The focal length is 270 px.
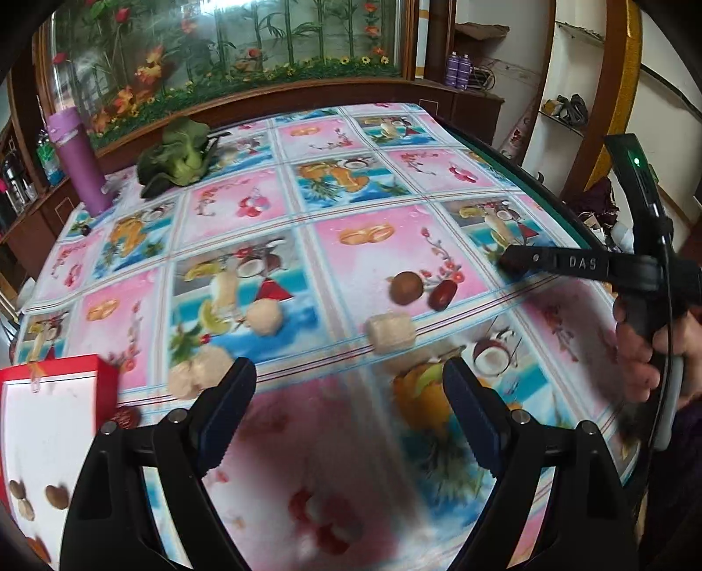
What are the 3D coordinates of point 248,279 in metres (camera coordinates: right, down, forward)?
(-0.083, -0.009, 0.216)

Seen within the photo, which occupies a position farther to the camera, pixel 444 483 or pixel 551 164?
pixel 551 164

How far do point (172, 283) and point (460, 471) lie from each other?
0.273 metres

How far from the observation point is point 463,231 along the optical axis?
0.257 meters

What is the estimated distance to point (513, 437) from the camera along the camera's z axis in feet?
0.204

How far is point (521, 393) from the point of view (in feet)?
0.498

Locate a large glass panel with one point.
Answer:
[228,48]

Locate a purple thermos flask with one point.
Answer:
(79,167)

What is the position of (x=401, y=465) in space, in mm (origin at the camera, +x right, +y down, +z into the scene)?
(31, 102, 130)

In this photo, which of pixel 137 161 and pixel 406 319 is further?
pixel 137 161

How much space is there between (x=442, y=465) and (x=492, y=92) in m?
1.847

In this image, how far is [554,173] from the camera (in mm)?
988

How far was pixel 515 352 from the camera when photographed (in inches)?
6.80

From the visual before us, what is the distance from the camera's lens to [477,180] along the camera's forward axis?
331 millimetres

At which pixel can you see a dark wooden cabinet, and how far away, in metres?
(474, 105), 1.103 metres

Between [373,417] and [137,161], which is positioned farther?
[137,161]

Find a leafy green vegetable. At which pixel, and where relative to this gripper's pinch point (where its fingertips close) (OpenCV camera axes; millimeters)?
[180, 153], offset (-230, -220, 152)

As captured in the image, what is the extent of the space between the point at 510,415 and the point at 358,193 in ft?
0.898

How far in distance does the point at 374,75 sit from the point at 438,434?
1.462 m

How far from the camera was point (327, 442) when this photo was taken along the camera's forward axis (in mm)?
139

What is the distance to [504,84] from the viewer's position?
1.052m

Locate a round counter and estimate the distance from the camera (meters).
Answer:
[491, 149], 0.392 meters
